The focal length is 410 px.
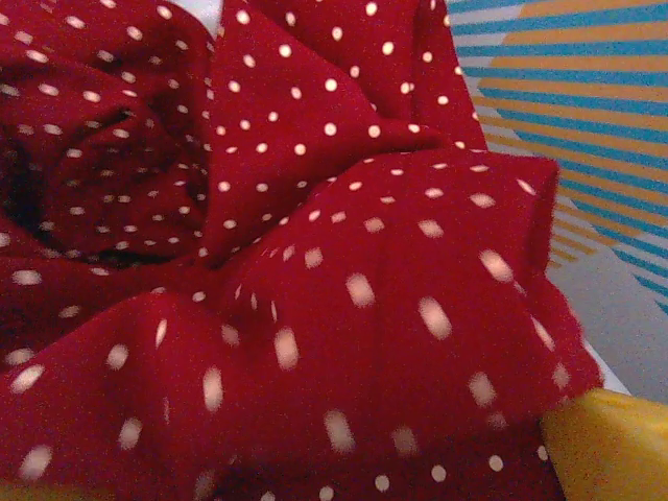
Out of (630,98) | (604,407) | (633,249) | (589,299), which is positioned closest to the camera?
(604,407)

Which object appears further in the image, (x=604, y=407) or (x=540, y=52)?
(x=540, y=52)

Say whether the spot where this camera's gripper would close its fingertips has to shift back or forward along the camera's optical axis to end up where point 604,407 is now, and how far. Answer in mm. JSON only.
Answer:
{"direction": "back", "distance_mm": 19}

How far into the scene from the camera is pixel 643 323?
168 millimetres

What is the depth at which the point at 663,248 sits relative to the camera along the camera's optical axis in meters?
0.146

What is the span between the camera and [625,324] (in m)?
0.177

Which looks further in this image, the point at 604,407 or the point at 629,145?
the point at 629,145

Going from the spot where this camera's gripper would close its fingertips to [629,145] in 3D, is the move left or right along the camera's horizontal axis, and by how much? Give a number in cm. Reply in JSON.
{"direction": "right", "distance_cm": 10.2}

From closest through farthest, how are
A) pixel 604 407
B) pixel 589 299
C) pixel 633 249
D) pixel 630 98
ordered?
pixel 604 407, pixel 630 98, pixel 633 249, pixel 589 299

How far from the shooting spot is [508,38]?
0.523 feet

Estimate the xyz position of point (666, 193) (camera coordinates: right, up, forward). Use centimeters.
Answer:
(11.3, 2.0, 13.6)

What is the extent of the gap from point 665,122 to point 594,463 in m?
0.109

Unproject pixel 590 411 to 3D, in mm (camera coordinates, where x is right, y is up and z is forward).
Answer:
(49, -30, 76)

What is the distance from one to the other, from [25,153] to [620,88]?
21.2cm

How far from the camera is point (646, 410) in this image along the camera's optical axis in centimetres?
7.3

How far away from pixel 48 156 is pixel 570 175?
207 mm

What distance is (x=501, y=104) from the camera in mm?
179

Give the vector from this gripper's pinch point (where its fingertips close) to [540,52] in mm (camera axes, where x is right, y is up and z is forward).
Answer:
(77, 109, 59)

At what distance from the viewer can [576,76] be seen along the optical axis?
144mm

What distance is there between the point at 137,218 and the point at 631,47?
18.8cm

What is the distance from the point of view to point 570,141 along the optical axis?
158 mm

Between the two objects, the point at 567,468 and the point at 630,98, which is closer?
the point at 567,468

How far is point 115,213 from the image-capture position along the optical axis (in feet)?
0.569

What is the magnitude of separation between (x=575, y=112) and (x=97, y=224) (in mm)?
194

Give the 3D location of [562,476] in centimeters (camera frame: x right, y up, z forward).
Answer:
(4.9, -4.7, 8.6)

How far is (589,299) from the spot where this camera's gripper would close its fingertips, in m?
0.150
